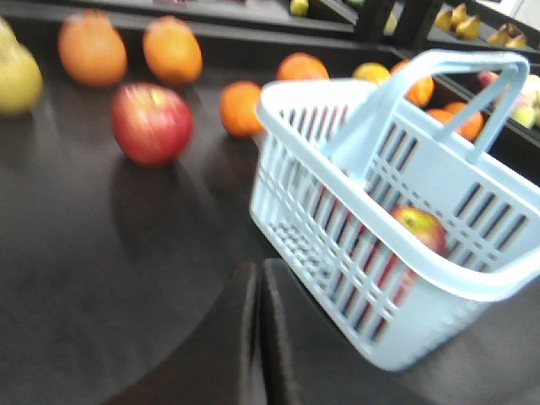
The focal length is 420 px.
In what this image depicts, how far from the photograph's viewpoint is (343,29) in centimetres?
101.5

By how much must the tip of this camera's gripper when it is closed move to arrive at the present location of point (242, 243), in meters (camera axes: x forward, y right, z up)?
(0.338, -0.019, -0.034)

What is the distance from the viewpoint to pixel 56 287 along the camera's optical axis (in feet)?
1.193

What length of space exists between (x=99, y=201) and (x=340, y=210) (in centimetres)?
26.7

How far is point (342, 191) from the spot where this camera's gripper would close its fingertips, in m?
0.210

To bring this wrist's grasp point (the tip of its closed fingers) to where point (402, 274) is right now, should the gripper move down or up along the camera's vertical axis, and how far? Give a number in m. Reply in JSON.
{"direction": "down", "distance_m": 0.035}

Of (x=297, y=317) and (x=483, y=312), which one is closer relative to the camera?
(x=297, y=317)

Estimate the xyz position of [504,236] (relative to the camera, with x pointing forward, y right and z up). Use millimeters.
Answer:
(411, 239, -50)

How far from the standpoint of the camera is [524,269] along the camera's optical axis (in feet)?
0.951

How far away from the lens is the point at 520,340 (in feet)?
1.430

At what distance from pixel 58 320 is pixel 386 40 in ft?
3.278

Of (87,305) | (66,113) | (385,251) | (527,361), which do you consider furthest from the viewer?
(66,113)

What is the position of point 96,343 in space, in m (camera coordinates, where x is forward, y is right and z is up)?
(0.332, -0.128, -0.125)

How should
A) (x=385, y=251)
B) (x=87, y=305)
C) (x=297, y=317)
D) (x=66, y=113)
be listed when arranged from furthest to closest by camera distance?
(x=66, y=113)
(x=87, y=305)
(x=385, y=251)
(x=297, y=317)

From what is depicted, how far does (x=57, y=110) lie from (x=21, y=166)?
0.131 metres

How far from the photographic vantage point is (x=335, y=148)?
33.6 centimetres

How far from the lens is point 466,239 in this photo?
44.1cm

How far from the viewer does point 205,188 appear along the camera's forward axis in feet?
1.701

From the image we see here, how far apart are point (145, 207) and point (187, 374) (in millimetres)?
418

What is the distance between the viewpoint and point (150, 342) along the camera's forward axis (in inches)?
13.57

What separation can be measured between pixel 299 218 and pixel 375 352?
0.436 ft

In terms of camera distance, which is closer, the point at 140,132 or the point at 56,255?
the point at 56,255

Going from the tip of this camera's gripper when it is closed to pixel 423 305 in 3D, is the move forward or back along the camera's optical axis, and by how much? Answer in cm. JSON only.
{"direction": "forward", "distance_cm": 18.7}

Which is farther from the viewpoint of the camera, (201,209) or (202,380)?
(201,209)

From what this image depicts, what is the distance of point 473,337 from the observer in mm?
426

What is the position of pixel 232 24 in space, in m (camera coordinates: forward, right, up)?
(0.882, -0.056, 0.339)

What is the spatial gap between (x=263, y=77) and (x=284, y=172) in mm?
484
